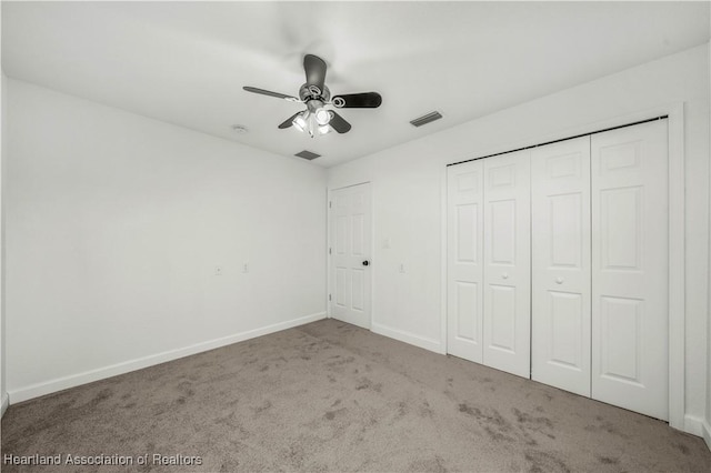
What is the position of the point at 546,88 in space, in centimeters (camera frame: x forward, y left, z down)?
(219, -163, -127)

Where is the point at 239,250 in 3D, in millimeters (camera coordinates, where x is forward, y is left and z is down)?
(3402, 1544, 185)

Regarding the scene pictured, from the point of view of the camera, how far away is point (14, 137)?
210 cm

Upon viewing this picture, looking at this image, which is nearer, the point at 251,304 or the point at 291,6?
the point at 291,6

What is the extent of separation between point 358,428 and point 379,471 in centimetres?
35

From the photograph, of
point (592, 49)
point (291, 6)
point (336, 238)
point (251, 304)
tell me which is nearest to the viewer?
point (291, 6)

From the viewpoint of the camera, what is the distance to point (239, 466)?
148 cm

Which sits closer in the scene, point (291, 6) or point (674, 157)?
point (291, 6)

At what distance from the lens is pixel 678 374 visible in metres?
1.75

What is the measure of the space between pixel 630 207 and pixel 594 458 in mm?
1744

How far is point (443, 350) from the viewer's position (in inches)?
116

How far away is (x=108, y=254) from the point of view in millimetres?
2473

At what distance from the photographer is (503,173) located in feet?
8.50

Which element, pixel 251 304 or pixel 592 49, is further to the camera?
pixel 251 304

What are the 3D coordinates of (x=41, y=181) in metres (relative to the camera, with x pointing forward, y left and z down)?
(2.19, 2.69, -0.47)

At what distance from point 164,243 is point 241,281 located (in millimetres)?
983

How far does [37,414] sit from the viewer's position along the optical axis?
6.30 ft

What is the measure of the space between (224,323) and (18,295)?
171cm

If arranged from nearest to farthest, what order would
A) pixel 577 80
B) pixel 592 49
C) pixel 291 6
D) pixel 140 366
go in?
pixel 291 6, pixel 592 49, pixel 577 80, pixel 140 366

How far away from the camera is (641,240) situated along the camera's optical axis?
191 centimetres

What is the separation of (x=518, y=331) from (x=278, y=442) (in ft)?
7.46

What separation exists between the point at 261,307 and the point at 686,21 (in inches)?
178

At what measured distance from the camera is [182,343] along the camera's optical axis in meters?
2.91
